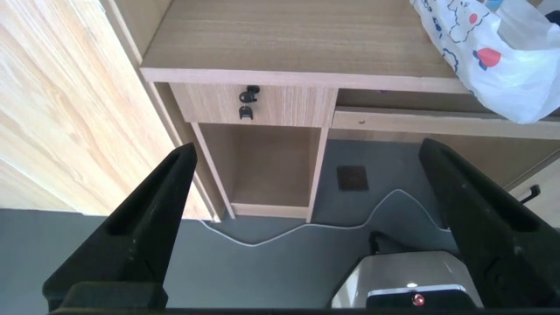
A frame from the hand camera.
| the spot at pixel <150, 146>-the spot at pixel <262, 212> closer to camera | the spot at pixel <150, 146> |
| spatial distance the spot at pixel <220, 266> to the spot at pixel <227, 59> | 74.4 cm |
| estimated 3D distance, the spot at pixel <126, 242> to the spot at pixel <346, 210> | 105.1 cm |
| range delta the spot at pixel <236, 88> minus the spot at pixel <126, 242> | 40.9 cm |
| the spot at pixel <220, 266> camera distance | 97.6 cm |
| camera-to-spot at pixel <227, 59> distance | 45.4 cm |
